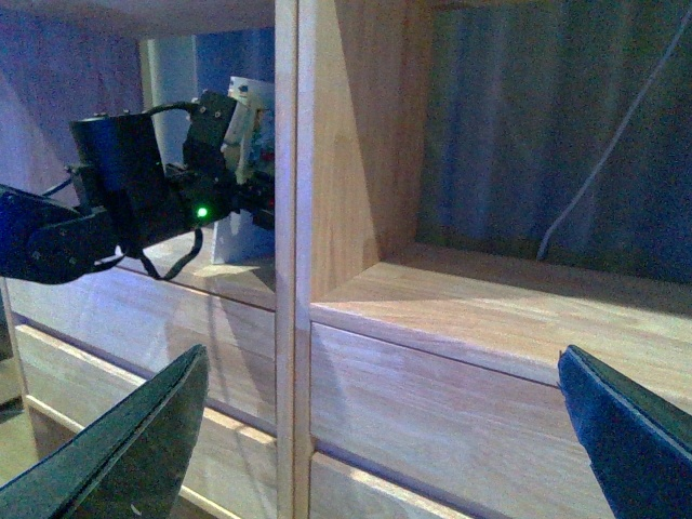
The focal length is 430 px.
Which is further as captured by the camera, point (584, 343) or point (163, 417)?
point (584, 343)

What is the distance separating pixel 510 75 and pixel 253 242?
0.438 metres

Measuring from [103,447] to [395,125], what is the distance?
1.645 feet

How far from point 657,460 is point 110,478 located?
90 millimetres

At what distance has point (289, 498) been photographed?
0.488m

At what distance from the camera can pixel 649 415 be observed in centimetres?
7.5

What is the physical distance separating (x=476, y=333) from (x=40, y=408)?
0.774 m

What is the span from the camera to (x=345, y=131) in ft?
1.338

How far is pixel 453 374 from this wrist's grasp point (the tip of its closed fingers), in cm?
28.2

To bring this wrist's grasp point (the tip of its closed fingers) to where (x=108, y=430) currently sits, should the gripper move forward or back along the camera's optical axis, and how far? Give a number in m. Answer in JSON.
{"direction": "back", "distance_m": 0.030}

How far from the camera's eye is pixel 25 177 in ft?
2.288

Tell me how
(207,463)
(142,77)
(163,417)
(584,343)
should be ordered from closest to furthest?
(163,417) → (584,343) → (207,463) → (142,77)

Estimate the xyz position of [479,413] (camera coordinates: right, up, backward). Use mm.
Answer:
(111, -124, -357)

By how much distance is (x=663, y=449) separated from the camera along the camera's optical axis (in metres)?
0.072

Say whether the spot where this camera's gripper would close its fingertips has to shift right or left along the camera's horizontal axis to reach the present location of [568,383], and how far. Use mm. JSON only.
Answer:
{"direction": "right", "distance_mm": 43}

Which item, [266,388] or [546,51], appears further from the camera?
[546,51]

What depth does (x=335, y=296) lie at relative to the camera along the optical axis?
438 millimetres

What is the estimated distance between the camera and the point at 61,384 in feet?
2.245

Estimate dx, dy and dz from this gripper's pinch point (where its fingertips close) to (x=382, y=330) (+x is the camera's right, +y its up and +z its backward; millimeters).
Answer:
(24, -36, -284)

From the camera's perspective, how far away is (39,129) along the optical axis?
70.1cm

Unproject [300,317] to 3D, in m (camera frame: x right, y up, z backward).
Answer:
(-0.045, -0.052, -0.426)

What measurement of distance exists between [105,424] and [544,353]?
1.091 ft

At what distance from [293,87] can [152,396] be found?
31.8 centimetres

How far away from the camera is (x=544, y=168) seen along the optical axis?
2.061 ft

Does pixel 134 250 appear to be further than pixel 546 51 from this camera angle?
No

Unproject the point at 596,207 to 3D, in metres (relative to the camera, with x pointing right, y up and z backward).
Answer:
(0.355, 0.082, -0.606)

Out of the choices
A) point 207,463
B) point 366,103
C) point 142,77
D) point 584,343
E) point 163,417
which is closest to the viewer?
point 163,417
